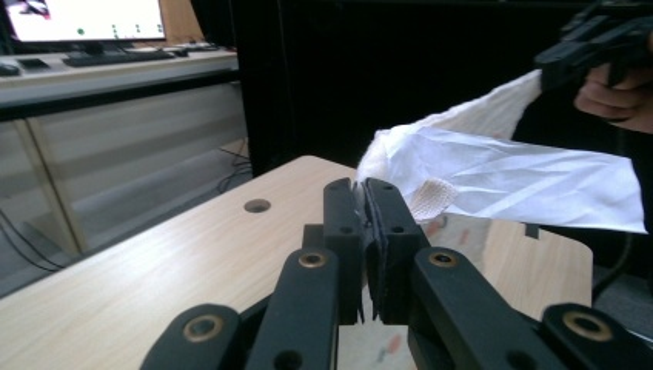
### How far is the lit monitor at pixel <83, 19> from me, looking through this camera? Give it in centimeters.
approx. 122.4 centimeters

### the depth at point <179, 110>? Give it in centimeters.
approx. 158.2 centimeters

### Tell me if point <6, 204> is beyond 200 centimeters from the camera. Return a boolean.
false

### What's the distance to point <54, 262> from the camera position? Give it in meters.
approx. 1.320 meters

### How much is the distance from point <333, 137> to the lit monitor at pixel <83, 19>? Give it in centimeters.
approx. 106.4 centimeters

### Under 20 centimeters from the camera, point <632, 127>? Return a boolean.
false

